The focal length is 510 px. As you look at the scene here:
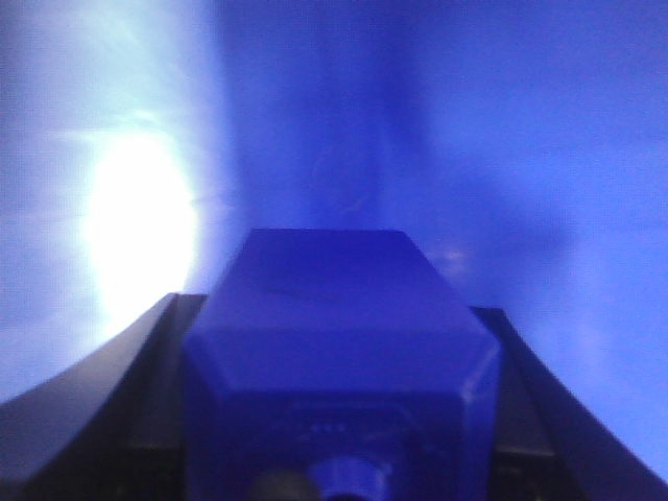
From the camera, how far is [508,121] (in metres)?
0.174

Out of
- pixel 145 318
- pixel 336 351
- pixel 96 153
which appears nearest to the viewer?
pixel 336 351

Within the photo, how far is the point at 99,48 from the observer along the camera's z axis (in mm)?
159

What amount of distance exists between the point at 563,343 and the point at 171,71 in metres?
0.153

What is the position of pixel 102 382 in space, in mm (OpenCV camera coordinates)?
(-32, 23, 77)

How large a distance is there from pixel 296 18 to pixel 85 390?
0.428ft

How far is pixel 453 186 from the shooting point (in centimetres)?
17.1

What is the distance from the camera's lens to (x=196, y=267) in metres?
0.159

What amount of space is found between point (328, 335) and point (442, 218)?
0.105 m

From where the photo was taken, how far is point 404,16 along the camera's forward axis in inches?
6.71

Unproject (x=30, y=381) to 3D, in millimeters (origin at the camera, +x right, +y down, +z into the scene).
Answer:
(-87, 45, 155)

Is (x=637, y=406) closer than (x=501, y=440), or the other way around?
(x=501, y=440)

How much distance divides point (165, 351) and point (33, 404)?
0.087ft

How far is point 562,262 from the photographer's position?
0.175 m

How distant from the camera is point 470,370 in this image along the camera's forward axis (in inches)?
2.72

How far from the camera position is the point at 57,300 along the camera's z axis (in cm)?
16.2

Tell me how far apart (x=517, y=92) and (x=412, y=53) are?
0.038 meters

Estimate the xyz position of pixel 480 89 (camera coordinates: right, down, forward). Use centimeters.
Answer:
(5.3, -4.7, 17.3)

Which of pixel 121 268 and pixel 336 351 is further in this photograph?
pixel 121 268

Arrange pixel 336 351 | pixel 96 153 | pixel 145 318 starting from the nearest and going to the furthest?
pixel 336 351, pixel 145 318, pixel 96 153

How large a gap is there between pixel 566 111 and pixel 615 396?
9.6 cm

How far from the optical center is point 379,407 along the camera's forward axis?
67mm

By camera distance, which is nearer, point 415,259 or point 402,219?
point 415,259
